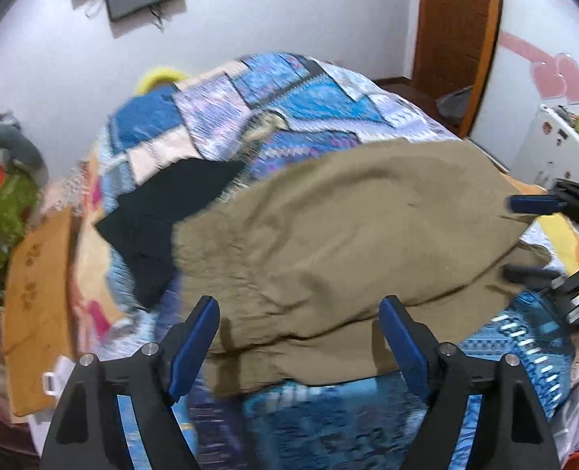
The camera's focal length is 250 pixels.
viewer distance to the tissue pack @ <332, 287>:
no tissue pack in this image
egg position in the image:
no egg in this image
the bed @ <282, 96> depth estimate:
57 cm
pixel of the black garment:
<166, 221>
